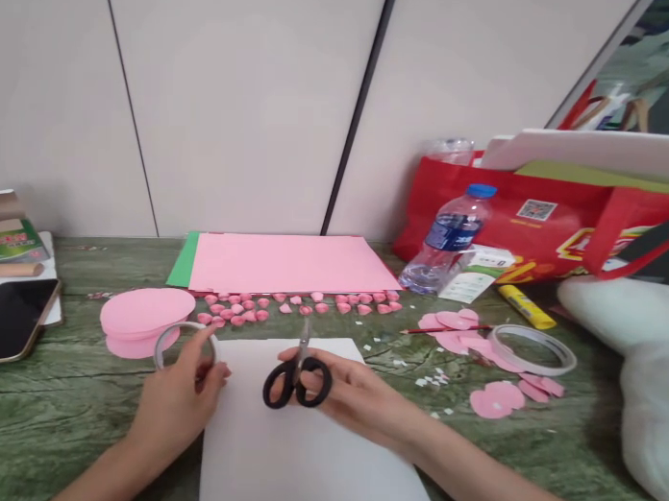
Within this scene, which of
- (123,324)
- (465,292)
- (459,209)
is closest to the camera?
(123,324)

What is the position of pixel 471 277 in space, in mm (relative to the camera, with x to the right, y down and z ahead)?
(194, 56, 520)

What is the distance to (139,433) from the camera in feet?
0.646

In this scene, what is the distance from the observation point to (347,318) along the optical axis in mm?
454

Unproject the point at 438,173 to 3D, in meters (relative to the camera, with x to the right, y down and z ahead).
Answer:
(0.156, -0.163, 0.556)

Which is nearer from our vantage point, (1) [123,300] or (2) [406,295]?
(1) [123,300]

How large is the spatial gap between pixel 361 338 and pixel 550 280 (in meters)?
0.359

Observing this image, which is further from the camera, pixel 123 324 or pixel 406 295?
pixel 406 295

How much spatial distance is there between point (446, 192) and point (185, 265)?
456 millimetres

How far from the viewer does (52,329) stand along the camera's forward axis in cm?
30.7

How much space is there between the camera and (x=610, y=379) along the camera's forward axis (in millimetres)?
466

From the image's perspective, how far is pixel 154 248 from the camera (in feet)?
1.697

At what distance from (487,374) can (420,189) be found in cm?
38.3

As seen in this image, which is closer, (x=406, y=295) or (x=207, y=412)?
(x=207, y=412)

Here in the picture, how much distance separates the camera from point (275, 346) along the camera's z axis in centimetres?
36.1

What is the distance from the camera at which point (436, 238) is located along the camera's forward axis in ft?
1.560

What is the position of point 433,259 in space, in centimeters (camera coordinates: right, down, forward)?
(14.1, 1.9, 51.4)

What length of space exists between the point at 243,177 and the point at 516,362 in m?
0.527

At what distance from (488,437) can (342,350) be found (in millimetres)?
167

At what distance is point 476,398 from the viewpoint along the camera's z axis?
37.6cm

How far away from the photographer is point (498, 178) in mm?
512

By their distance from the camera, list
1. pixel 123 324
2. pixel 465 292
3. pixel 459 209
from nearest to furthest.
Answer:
1. pixel 123 324
2. pixel 459 209
3. pixel 465 292

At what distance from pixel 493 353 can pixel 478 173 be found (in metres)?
0.333
